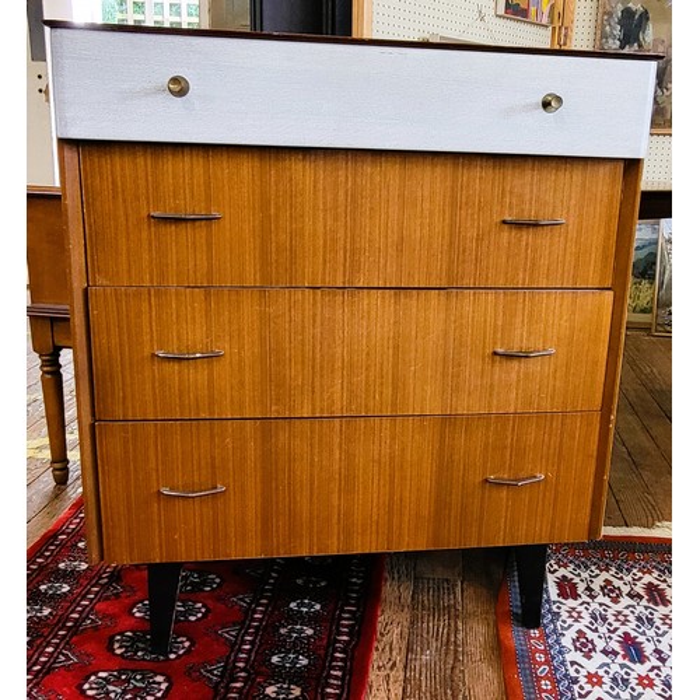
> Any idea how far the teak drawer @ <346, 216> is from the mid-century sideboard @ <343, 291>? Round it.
10 cm
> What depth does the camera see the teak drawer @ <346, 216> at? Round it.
142 cm
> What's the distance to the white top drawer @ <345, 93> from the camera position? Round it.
137 cm
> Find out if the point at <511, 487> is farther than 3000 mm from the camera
No
